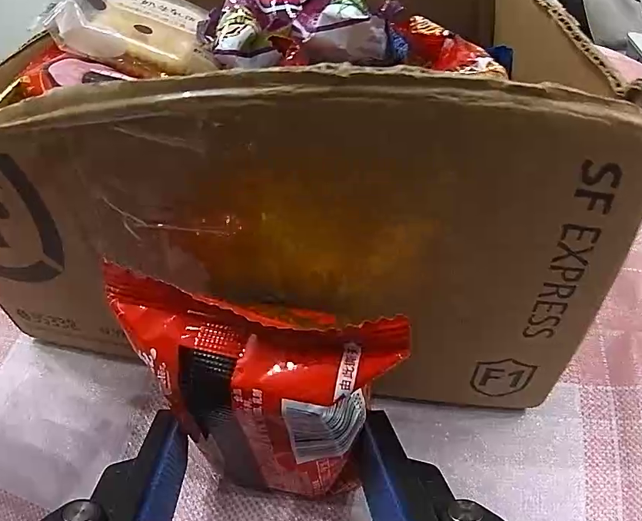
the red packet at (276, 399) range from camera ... 91 mm
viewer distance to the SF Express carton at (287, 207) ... 107 mm
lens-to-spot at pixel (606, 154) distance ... 81 mm
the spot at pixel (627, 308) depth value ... 189 mm
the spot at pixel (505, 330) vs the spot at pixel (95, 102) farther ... the spot at pixel (505, 330)
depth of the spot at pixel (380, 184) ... 98 mm
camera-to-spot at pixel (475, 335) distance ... 128 mm
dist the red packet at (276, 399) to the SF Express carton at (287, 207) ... 43 mm
